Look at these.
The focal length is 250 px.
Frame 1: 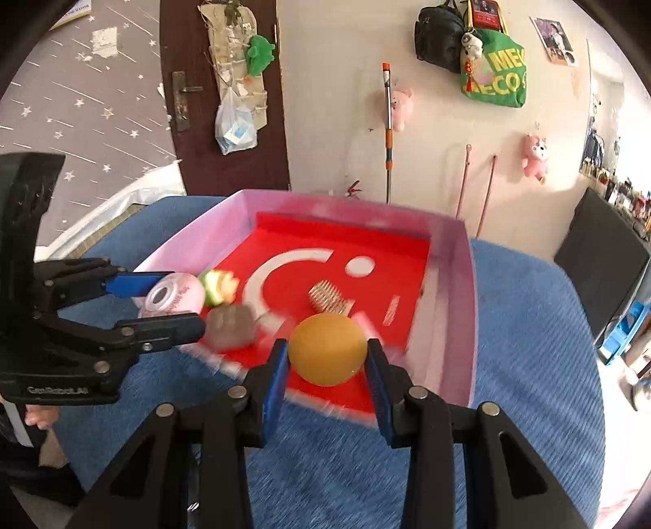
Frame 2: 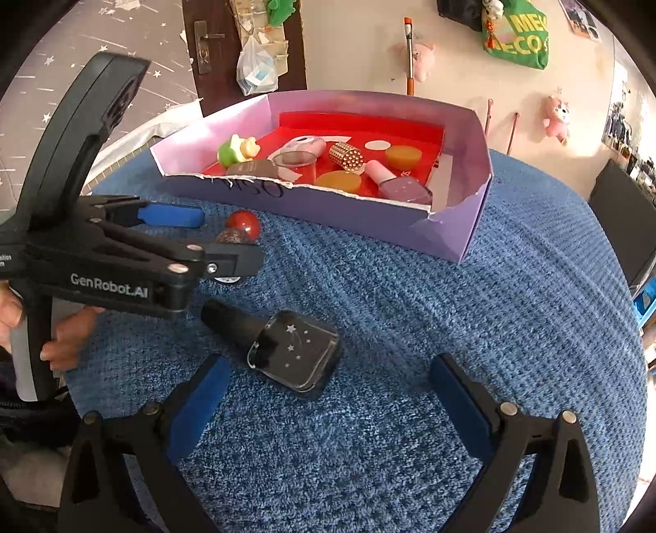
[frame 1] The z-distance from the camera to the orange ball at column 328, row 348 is 108 mm.
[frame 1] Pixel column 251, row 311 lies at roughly 233 mm from the camera.
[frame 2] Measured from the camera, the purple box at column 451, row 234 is 134 mm away.
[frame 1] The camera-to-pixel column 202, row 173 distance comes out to 882 mm.
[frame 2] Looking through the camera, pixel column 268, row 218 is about 191 mm away.
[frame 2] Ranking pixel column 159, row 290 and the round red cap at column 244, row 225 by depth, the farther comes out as the round red cap at column 244, row 225.
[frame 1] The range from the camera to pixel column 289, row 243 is 339 mm.
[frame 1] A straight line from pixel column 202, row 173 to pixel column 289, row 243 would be 823 mm long.
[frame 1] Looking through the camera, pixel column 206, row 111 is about 763 mm away.
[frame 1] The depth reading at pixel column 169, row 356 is 212 mm.
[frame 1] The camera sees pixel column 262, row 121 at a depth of 1090 mm.
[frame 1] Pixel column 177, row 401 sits 177 mm from the camera.
